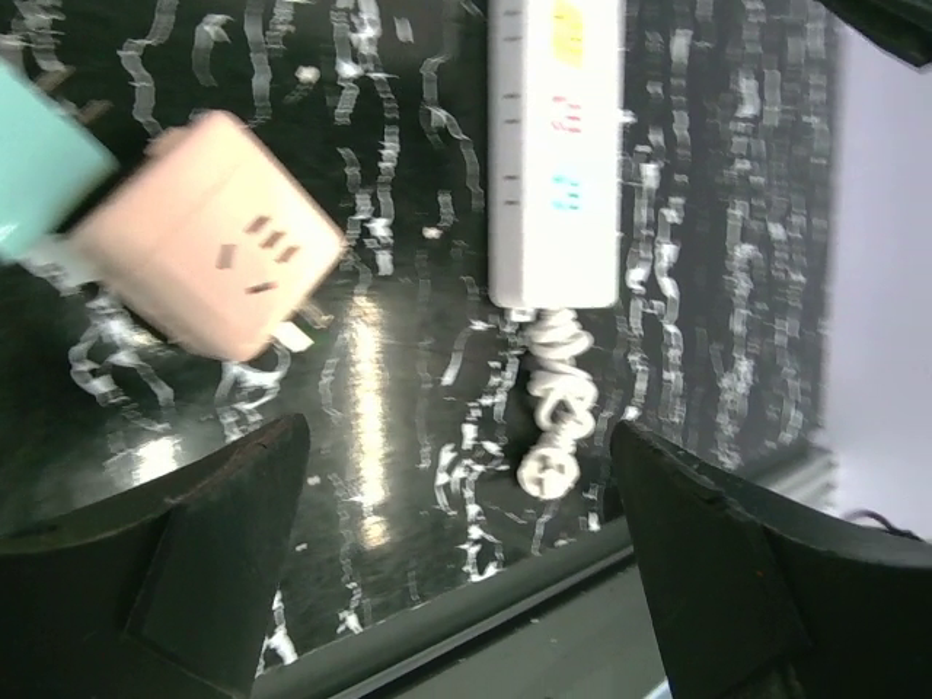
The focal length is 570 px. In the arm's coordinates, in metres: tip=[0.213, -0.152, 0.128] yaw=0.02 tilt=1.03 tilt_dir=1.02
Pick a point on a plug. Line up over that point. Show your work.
Plug: at (211, 243)
Where the gripper would land: (270, 384)
Offset right in the picture ~ -0.042 m
Offset up in the picture ~ 0.050 m
Picture right, in the arm's axes = (cos(yaw), sin(yaw)) = (cos(0.02), sin(0.02)) = (1.000, 0.020)
Picture up, in the arm's axes = (-sin(yaw), cos(yaw)) = (-0.020, 1.000)
Move = offset right * picture right + offset up * picture up = -0.042 * (1.000, 0.020) + 0.050 * (-0.020, 1.000) = (-0.043, 0.049) m
Goal = tip + move = (0.213, -0.152) + (-0.043, 0.049) = (0.170, -0.103) m
Distance to move = sqrt((-0.043)**2 + 0.049**2) = 0.065 m
Lined up before moving (within 0.02 m)? 0.065 >= 0.02, so no
